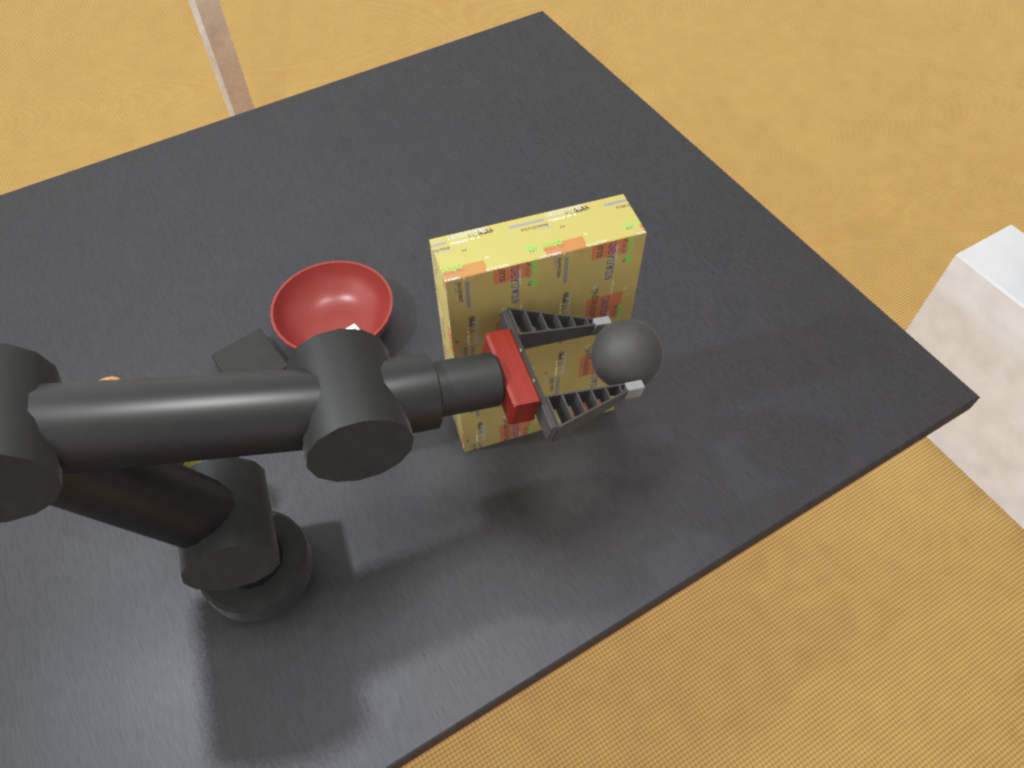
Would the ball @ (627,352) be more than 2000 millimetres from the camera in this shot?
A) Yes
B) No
B)
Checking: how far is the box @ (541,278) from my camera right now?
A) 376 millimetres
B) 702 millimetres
B)
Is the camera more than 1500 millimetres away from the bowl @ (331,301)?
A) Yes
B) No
B)
